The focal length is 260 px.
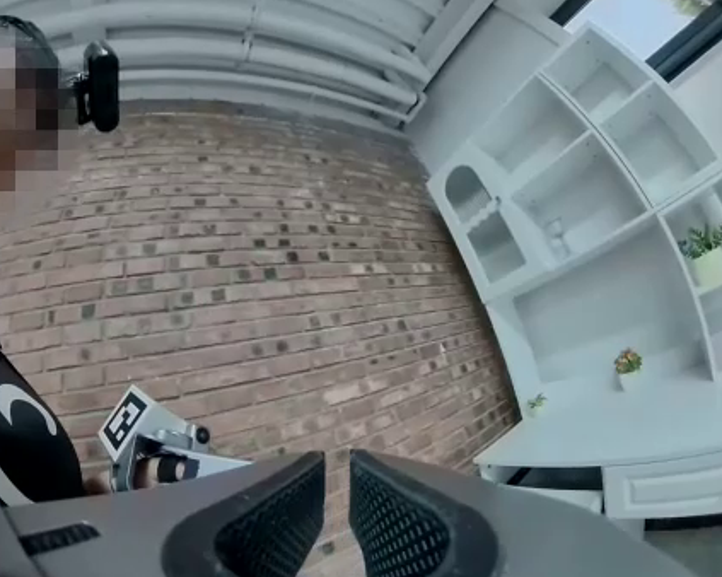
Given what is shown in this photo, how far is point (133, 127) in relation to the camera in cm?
76.0

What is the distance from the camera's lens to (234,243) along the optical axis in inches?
29.79

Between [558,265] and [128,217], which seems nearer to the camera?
[128,217]

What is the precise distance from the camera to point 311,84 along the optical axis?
4.018ft

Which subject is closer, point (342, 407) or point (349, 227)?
point (342, 407)

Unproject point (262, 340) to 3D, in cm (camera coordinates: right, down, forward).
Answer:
(-27.2, 14.0, 66.6)

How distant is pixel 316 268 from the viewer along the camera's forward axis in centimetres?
86.8

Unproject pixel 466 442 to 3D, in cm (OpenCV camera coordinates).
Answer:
(42.2, 57.7, 85.9)

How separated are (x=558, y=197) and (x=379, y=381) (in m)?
1.052

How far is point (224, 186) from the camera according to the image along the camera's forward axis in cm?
83.3

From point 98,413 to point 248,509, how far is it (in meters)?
0.693

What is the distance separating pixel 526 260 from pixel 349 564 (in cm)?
114.0

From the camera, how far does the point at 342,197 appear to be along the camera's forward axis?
43.54 inches

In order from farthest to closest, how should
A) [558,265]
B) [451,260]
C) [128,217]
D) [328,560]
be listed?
[451,260] → [558,265] → [128,217] → [328,560]

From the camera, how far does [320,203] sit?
102.0cm

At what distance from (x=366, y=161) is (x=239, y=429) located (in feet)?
4.438

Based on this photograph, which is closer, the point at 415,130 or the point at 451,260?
the point at 451,260

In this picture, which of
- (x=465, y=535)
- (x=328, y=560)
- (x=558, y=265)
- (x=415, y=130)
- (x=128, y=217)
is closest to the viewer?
(x=465, y=535)

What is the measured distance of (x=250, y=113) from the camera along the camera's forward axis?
1.107 meters

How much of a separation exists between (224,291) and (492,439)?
1173mm

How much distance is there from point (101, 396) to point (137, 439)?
496 mm

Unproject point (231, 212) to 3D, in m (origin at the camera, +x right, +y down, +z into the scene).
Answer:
(-0.429, -0.267, 0.801)

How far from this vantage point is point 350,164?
4.130 feet
